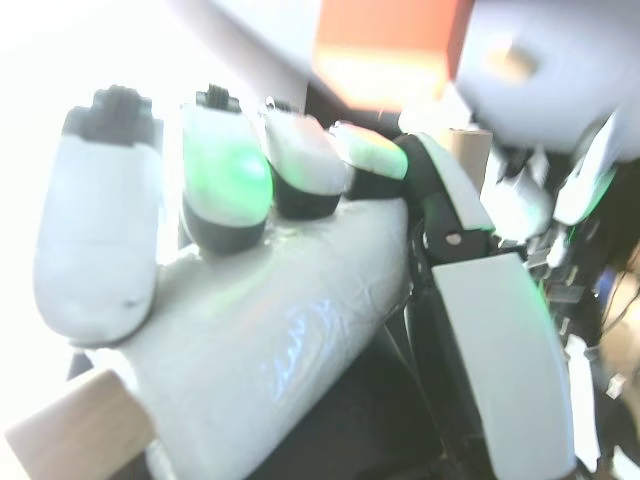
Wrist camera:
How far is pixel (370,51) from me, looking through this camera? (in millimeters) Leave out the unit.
240
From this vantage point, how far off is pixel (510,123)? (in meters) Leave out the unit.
0.491
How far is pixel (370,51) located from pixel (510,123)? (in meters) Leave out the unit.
0.366
